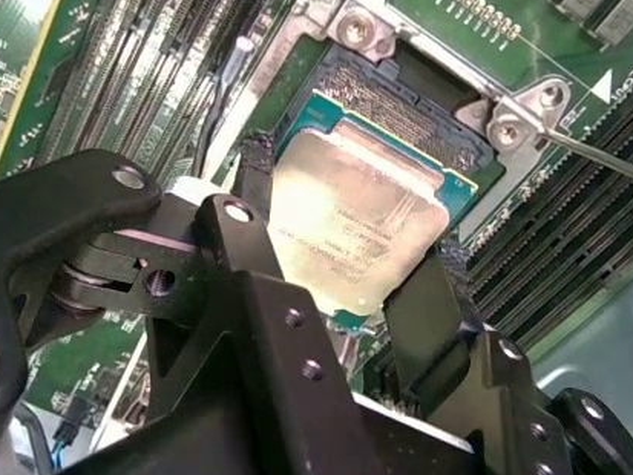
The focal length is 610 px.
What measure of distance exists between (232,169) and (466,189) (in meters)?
0.060

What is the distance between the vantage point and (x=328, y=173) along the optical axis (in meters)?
0.139

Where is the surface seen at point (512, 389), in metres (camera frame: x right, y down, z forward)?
(0.035, 0.027, 0.109)

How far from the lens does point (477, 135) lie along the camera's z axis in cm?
15.9

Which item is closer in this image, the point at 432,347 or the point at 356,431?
the point at 356,431

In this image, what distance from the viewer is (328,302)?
0.519ft

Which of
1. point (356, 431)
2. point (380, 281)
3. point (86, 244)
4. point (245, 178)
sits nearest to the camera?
point (356, 431)

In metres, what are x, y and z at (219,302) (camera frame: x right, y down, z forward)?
(-0.015, 0.010, 0.092)

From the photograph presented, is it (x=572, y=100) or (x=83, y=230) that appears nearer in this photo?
(x=83, y=230)

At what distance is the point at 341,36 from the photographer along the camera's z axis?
0.142m

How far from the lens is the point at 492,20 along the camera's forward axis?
146 mm

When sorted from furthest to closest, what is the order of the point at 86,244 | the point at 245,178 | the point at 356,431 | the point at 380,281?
the point at 380,281
the point at 245,178
the point at 86,244
the point at 356,431

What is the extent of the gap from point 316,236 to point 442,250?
0.101ft

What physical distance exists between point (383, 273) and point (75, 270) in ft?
0.258

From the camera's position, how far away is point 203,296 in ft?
0.355

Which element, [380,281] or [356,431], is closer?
[356,431]

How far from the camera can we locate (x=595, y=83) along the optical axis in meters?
0.154

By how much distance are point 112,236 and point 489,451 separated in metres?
0.067

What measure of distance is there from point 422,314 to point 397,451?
63 millimetres

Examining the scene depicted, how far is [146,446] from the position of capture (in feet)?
0.208

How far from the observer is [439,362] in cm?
13.2

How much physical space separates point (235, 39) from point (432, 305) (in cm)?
7.9

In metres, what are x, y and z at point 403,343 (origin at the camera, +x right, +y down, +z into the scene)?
(0.021, 0.025, 0.144)
